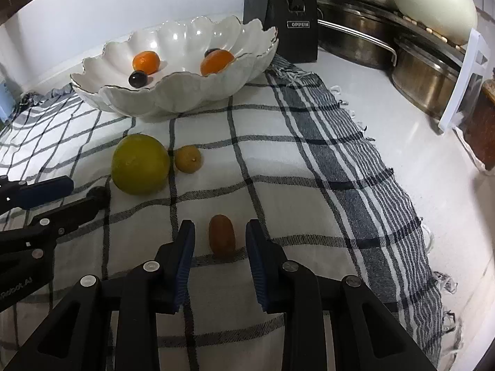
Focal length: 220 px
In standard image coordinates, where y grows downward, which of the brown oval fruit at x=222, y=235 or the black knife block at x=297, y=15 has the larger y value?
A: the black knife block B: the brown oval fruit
B
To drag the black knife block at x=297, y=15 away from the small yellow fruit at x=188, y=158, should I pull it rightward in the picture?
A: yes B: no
A
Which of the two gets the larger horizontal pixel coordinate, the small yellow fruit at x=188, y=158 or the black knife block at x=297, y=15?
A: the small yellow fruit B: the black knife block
B
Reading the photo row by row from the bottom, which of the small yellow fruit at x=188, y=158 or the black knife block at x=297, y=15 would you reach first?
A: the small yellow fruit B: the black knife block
A
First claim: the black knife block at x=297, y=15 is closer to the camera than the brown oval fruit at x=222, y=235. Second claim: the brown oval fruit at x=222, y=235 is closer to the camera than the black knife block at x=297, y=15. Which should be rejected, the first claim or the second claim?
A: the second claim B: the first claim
B
